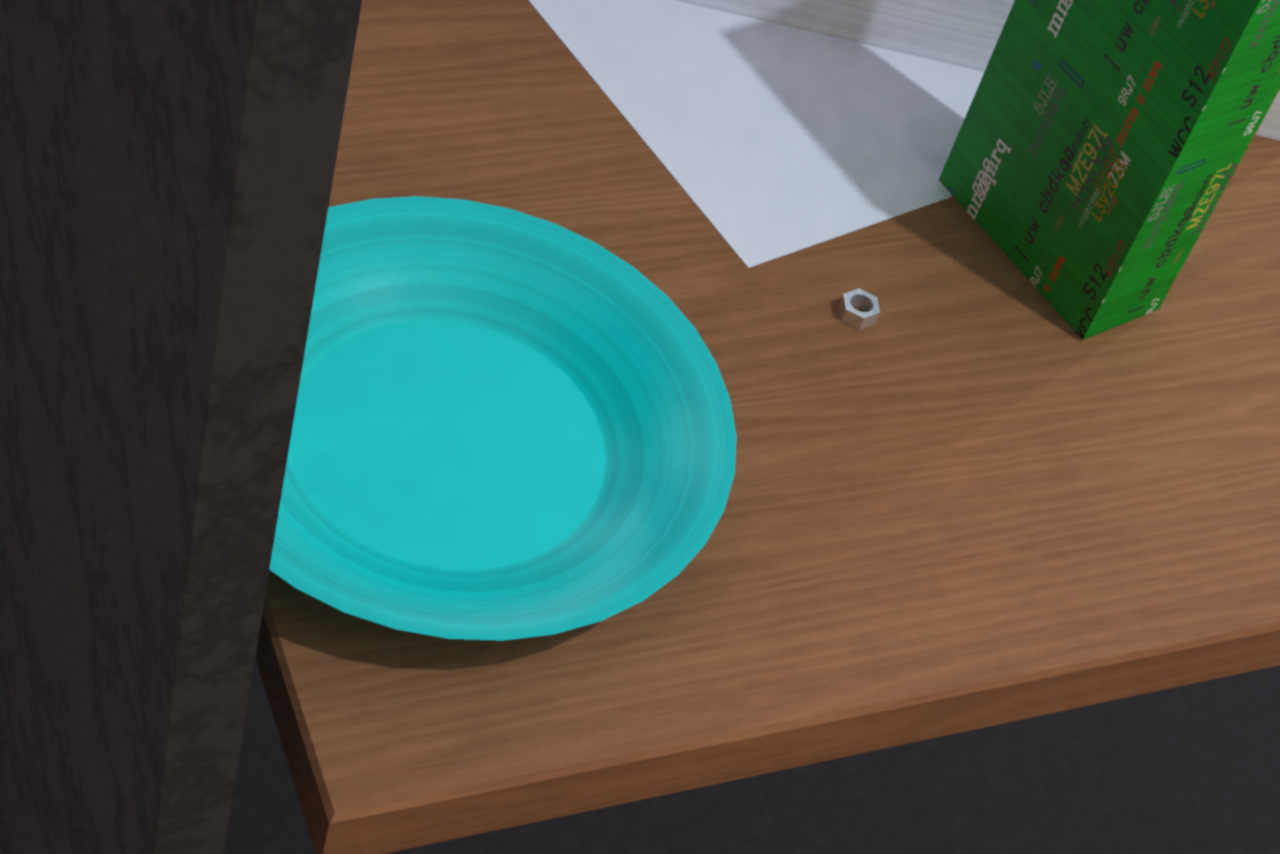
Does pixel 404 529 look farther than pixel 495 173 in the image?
No

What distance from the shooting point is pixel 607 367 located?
841 mm

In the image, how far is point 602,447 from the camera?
82.4 centimetres

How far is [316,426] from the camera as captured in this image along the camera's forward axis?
804 millimetres

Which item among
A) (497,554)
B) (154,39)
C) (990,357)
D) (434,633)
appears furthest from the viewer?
(990,357)

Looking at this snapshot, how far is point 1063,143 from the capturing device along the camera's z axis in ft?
2.90

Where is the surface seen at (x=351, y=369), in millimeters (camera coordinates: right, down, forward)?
(-97, -19, 823)

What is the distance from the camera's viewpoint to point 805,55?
3.227 feet

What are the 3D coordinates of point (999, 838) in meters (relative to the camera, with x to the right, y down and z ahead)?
(0.236, 0.270, 1.603)

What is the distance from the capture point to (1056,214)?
2.954 ft

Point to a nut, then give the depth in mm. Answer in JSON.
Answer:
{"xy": [860, 302], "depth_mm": 896}

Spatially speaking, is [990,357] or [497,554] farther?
[990,357]

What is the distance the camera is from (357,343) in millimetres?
831

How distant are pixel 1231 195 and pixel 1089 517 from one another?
196 millimetres

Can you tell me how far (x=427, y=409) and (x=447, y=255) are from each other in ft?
0.21

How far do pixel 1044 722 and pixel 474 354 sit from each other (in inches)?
36.45

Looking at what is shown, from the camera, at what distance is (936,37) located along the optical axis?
99.0 centimetres

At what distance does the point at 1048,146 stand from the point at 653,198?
5.76 inches
